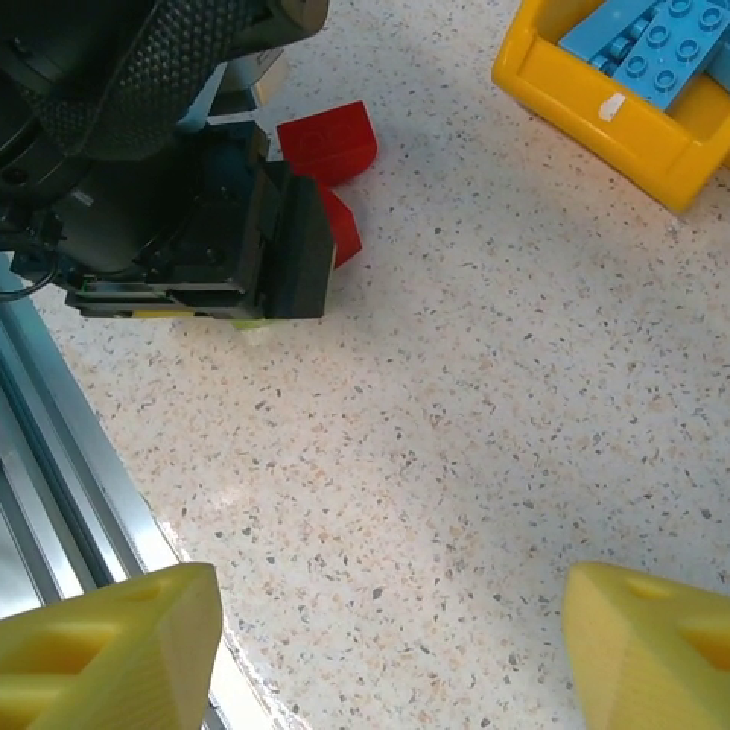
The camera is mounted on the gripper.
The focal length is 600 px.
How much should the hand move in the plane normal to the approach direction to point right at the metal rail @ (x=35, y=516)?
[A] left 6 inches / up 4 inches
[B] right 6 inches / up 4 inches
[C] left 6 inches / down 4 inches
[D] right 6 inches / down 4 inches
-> C
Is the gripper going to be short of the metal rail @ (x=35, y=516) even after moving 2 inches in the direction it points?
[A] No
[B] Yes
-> B
